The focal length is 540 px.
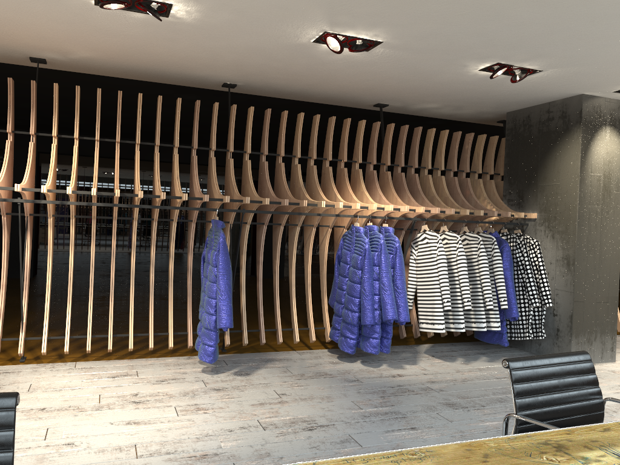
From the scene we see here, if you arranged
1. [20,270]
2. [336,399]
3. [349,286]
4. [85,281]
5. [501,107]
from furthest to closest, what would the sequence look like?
[85,281] → [501,107] → [349,286] → [20,270] → [336,399]

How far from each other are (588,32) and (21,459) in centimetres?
449

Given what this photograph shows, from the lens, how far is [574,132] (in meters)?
5.55

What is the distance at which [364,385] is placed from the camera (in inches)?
178

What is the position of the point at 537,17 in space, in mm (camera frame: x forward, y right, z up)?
(3554, 1505, 1364)

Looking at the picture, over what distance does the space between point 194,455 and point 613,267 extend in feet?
15.6

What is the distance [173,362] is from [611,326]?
452 centimetres

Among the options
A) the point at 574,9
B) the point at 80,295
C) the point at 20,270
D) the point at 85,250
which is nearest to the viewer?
the point at 574,9

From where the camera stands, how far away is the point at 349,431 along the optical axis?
11.5 ft

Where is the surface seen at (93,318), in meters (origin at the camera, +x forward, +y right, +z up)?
(6.93, -2.79, -1.23)

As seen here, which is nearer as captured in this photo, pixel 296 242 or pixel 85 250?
pixel 296 242

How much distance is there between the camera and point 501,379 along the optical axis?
4.88 meters

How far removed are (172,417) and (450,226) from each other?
388 centimetres

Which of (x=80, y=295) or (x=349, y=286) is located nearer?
(x=349, y=286)

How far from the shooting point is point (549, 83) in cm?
514

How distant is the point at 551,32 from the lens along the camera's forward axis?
12.6 ft

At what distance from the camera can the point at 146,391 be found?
13.6 ft

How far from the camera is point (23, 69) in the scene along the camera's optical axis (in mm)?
5968

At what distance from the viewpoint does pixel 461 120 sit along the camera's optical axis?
7101mm

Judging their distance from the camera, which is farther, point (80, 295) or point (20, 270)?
point (80, 295)

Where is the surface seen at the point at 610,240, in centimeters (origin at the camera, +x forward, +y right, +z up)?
(565, 316, -18)

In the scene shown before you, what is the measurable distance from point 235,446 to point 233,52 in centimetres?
313

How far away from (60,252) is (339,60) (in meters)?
8.71
